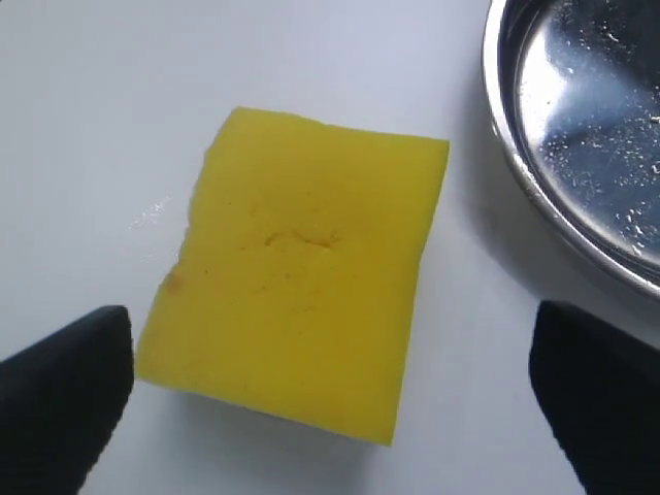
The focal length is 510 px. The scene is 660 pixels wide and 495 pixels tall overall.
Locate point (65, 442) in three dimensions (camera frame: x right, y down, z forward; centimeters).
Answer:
(-4.3, 3.5, 8.3)

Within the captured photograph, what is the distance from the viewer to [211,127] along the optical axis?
0.939 feet

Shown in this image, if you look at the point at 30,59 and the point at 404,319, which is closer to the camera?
the point at 404,319

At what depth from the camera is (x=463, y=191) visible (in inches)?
10.54

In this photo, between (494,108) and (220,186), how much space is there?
0.13m

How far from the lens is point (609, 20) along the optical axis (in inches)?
11.09

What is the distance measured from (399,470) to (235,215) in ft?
0.47

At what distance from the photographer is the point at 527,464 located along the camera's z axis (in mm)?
236

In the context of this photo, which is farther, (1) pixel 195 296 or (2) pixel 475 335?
(2) pixel 475 335

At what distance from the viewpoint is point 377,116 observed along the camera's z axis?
28.2 cm

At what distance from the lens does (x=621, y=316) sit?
0.25m

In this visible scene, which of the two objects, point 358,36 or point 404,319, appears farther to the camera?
point 358,36

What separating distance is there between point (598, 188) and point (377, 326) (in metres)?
0.15

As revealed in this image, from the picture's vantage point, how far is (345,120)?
0.926 feet

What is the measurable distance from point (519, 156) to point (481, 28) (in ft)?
0.32

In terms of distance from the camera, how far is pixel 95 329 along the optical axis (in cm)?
9.2

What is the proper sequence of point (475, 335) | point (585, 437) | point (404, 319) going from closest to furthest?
point (585, 437) < point (404, 319) < point (475, 335)

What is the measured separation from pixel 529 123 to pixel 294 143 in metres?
0.14

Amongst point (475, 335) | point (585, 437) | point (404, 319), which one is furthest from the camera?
point (475, 335)

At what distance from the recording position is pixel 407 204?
0.670 ft

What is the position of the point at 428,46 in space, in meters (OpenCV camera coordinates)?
(0.057, -0.101, 0.289)

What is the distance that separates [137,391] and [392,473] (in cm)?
13.0

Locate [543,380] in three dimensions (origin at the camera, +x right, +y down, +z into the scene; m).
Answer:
(0.044, 0.032, 0.104)
